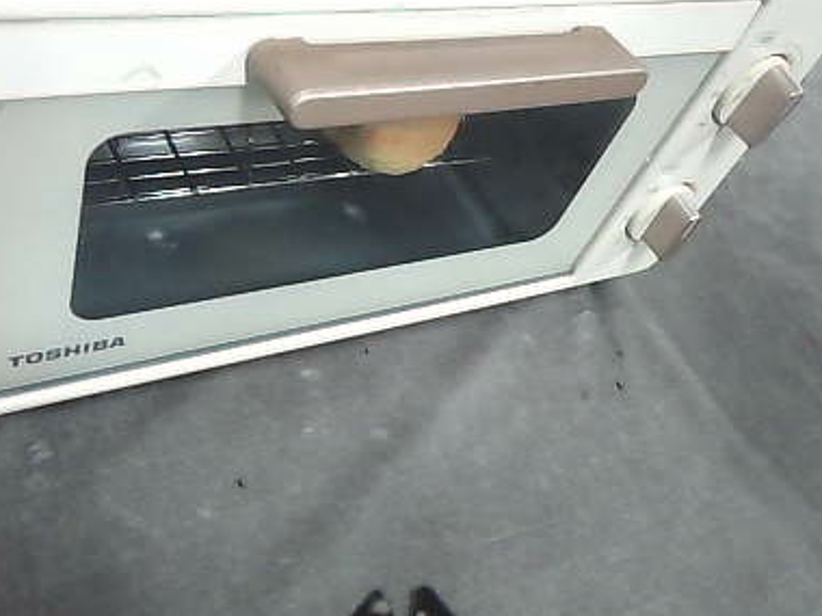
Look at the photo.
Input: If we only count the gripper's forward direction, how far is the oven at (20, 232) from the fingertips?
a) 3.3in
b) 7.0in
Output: b)
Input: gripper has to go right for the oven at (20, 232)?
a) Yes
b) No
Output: b)
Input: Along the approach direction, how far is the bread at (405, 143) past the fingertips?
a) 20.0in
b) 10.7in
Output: b)
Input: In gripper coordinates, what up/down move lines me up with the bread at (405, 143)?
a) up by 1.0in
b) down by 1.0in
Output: a)
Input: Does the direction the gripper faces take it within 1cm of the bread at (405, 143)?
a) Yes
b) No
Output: b)
